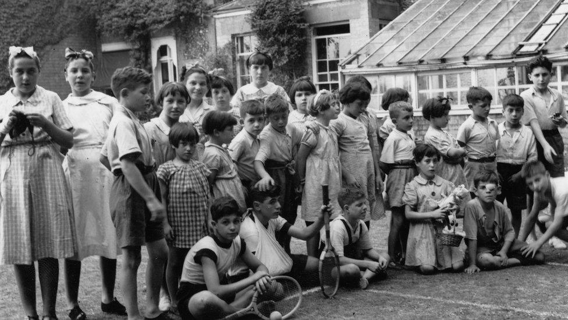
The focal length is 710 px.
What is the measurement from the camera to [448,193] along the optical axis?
696cm

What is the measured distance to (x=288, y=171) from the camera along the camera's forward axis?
22.3ft

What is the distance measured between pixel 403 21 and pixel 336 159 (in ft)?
40.9

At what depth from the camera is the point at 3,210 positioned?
5.09 m

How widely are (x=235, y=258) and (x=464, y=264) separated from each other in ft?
8.63

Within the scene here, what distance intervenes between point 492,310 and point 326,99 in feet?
8.30

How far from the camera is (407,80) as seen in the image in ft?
56.2

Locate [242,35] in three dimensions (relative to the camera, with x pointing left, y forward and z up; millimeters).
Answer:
(1380, 23453, 4112)

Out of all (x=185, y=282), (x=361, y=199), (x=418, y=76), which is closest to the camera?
(x=185, y=282)

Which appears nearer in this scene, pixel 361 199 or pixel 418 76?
pixel 361 199

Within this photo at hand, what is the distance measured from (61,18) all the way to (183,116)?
69.1ft

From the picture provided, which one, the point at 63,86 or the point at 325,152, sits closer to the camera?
the point at 325,152

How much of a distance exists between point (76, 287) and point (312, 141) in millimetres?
2512

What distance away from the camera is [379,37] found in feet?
60.4

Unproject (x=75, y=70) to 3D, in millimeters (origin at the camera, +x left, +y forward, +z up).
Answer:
(1687, 5734, 722)

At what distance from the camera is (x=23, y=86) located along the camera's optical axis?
17.1 feet

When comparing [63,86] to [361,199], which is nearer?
[361,199]

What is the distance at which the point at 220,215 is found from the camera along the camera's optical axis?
529 centimetres

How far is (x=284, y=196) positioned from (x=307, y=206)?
0.25 meters

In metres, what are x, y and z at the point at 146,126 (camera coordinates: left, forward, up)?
(1.15, 5.93, 0.28)

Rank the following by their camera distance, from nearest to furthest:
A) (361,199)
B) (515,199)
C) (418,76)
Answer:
(361,199) < (515,199) < (418,76)

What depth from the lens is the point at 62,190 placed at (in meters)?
5.26

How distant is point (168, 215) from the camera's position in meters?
5.55
